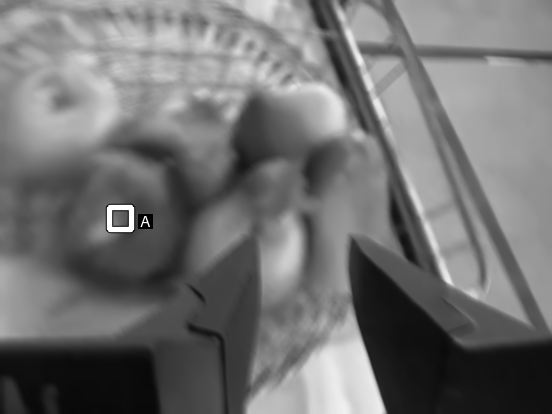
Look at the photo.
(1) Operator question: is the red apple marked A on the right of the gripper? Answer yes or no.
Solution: No.
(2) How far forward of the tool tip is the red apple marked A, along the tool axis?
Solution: 10.3 centimetres.
